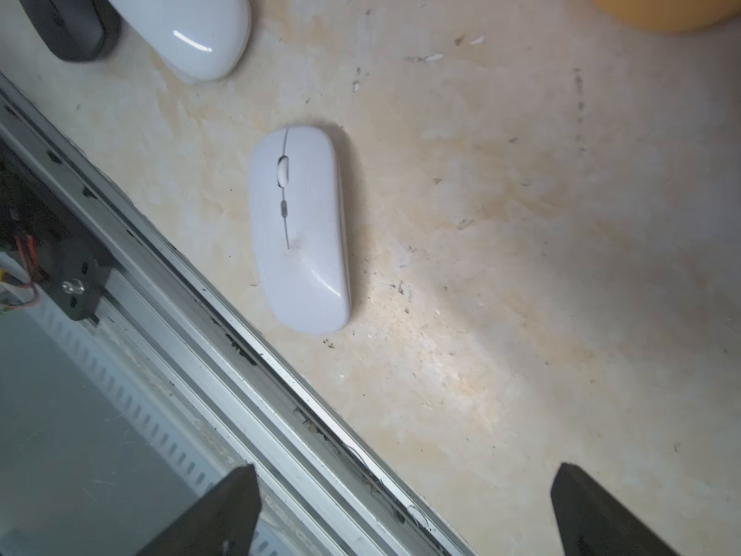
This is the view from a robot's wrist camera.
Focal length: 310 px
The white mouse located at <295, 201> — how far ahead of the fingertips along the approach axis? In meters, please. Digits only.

0.109

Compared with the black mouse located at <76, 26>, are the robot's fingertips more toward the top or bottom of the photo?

bottom

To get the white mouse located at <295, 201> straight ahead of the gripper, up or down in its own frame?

up

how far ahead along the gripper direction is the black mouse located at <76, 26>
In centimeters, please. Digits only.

16.3

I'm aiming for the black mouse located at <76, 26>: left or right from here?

left

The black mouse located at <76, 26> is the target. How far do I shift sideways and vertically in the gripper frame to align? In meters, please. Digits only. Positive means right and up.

(-0.195, 0.136)

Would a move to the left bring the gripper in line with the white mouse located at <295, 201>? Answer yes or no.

yes

